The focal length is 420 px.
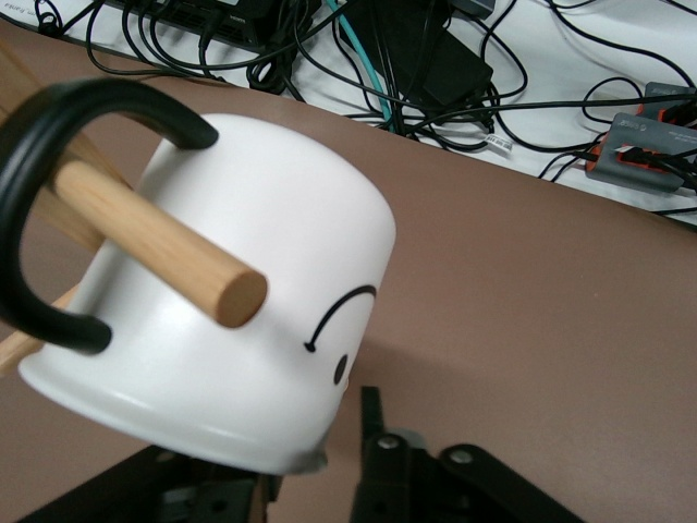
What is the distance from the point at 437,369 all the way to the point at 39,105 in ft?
1.166

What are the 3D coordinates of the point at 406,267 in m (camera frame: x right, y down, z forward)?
(0.054, 0.001, 0.414)

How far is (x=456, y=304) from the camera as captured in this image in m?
0.404

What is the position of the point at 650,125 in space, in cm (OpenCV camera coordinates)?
(30.9, -14.5, 43.3)

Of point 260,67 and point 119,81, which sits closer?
point 119,81

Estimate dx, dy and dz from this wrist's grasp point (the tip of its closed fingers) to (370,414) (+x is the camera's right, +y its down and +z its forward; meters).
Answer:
(0.017, -0.014, -0.026)

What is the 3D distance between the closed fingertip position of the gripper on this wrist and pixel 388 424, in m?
0.220

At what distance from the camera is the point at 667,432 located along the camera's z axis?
14.67 inches

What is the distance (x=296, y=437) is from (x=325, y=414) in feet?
0.034

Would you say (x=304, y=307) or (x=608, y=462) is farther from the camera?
(x=608, y=462)

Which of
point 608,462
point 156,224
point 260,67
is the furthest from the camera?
point 260,67

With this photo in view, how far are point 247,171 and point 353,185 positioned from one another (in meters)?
0.029

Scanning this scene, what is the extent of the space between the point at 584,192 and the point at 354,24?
31.3cm

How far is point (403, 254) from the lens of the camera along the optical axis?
1.375ft

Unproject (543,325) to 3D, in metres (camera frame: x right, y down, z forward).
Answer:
(0.183, 0.056, 0.400)

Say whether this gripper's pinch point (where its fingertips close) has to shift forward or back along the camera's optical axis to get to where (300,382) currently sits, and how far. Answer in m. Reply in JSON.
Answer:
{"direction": "back", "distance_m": 0.058}

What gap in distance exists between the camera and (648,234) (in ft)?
1.426

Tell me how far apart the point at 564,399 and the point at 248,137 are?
0.380 m

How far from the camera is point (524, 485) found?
0.325 feet

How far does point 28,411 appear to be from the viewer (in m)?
0.358

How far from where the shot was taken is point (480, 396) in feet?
1.238

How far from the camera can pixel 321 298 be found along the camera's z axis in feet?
0.358

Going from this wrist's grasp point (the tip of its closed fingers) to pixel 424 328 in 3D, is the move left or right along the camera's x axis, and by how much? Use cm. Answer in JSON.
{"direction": "right", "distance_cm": 7.8}

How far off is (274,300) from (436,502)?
66 mm

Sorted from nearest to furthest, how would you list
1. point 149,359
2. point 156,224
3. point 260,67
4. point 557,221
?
point 156,224, point 149,359, point 557,221, point 260,67

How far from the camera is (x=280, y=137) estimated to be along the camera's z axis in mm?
109
